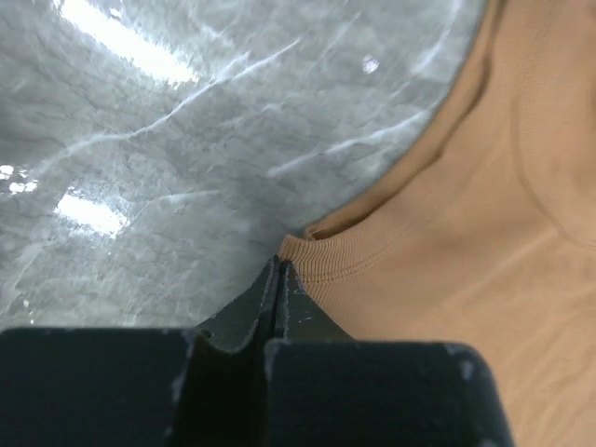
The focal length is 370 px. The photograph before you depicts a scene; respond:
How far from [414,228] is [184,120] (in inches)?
4.61

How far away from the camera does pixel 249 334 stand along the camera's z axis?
7.5 centimetres

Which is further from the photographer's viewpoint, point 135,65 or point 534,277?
point 534,277

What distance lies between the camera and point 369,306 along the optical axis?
183mm

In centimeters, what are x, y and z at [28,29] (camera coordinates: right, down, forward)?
(-9.3, -6.8, 12.6)

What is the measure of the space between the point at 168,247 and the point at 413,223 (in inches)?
4.55

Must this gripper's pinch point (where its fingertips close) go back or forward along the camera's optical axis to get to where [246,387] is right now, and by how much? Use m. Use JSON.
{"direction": "back", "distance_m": 0.097}

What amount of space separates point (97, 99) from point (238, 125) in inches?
2.13

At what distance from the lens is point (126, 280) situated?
6.27 inches

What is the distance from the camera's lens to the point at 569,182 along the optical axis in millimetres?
197

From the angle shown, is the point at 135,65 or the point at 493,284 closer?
the point at 135,65

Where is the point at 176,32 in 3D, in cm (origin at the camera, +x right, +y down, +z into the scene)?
(-4.6, -7.4, 13.8)

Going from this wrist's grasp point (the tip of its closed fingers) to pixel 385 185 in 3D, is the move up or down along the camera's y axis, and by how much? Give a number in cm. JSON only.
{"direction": "up", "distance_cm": 3.7}

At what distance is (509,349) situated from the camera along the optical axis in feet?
0.733

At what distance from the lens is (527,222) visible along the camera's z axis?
0.197 metres

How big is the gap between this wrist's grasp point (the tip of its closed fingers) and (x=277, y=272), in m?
0.022

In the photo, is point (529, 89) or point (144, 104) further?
point (529, 89)

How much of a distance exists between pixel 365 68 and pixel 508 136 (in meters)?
0.083

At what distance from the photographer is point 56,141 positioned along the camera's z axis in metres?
0.137

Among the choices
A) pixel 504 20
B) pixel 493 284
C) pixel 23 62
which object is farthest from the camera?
pixel 493 284

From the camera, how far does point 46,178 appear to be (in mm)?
140

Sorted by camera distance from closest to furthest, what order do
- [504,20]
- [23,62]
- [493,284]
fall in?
1. [23,62]
2. [504,20]
3. [493,284]

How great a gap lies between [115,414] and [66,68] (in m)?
0.144

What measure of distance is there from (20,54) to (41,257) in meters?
0.076

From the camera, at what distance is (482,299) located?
20.3 cm

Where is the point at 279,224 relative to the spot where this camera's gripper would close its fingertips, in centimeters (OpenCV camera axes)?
(-0.2, -1.8, 2.2)

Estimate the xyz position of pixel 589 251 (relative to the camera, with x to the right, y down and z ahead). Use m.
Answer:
(0.175, 0.016, 0.215)
